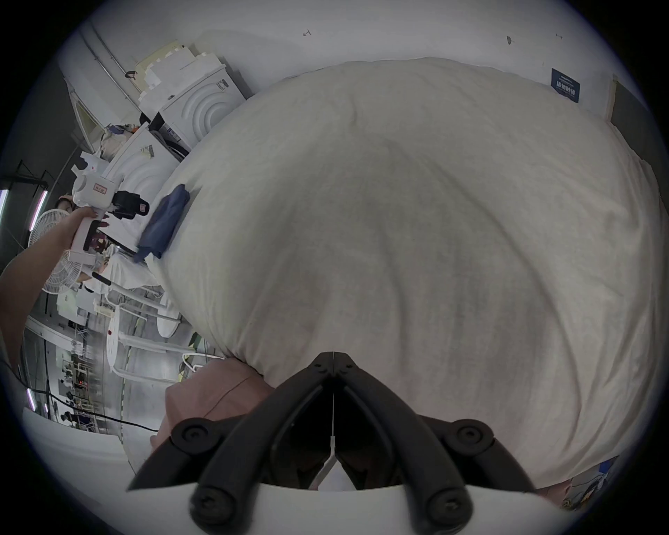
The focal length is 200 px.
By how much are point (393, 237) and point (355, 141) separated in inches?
6.79

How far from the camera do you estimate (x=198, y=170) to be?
1.550ft

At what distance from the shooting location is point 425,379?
0.401 feet

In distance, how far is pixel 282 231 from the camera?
0.221 meters

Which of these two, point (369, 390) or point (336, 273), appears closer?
point (369, 390)

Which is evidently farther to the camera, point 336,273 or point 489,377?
point 336,273

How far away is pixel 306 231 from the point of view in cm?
20.9

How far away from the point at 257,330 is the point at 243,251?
104 mm

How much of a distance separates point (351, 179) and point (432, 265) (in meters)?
0.136

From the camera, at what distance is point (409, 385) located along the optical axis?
0.125 m

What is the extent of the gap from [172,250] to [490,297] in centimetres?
50.7

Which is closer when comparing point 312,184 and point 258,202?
point 312,184

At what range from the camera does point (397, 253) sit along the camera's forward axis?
0.166 m

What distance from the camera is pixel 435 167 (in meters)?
0.187

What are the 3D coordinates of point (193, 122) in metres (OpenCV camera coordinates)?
(-0.823, -0.848, 0.750)

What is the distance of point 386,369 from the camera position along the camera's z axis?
0.135 meters

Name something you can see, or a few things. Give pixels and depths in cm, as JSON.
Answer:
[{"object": "shirt", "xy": [163, 221], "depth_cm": 32.5}, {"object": "bed", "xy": [433, 217], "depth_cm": 16.7}]

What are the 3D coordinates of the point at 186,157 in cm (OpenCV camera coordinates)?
(-73.9, -54.8, 70.0)
